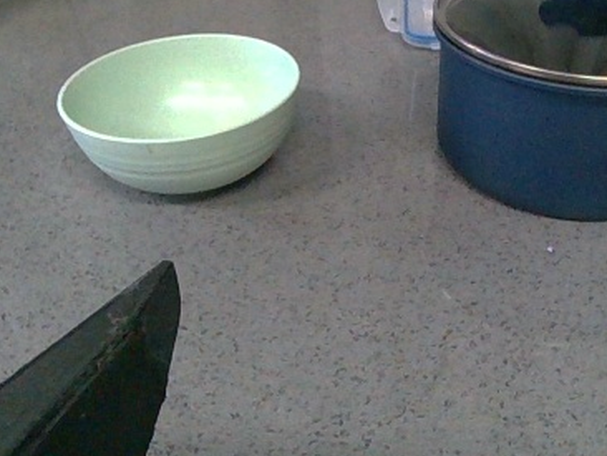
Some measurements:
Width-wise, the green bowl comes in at 11 cm.
